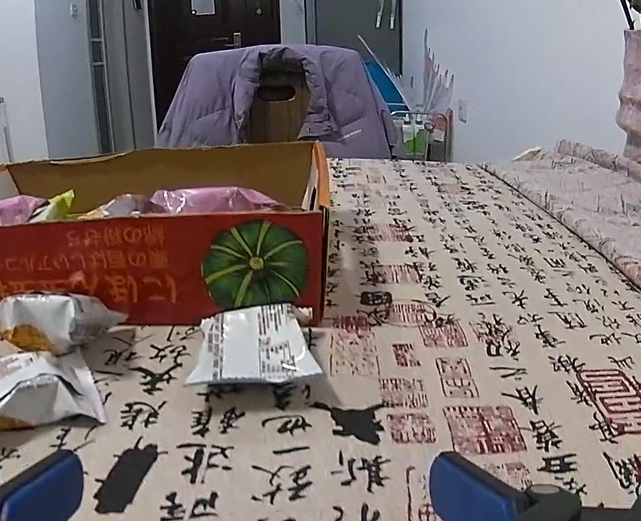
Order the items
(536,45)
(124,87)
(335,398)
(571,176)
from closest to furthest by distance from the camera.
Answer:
(335,398) → (571,176) → (536,45) → (124,87)

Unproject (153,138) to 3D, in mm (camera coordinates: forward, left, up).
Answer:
(4624, 1490, 1144)

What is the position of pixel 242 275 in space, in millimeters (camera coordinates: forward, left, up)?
(291, 43, -8)

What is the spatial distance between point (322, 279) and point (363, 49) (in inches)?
116.32

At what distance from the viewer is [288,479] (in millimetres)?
192

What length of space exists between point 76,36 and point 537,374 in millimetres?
3452

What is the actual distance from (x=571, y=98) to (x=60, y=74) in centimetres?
272.3

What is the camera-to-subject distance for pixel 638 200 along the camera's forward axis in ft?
1.84

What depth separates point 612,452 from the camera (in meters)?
0.20

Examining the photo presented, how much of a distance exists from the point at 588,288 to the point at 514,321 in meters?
0.10

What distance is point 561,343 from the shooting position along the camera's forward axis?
0.29 m

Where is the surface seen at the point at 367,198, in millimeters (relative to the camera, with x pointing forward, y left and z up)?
(569, -51, 67)

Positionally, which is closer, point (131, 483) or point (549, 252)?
point (131, 483)

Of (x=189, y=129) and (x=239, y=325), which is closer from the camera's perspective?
(x=239, y=325)

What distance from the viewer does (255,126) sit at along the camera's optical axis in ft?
4.20

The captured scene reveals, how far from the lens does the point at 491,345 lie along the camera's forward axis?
0.951ft

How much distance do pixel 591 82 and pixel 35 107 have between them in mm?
2612

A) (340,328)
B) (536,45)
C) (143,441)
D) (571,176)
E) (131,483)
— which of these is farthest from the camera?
(536,45)

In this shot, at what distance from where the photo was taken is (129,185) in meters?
0.50

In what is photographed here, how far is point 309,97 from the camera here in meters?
1.24

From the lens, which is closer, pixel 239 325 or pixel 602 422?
pixel 602 422

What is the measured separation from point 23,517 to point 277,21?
485.2 cm

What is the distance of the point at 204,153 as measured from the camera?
48.5 cm
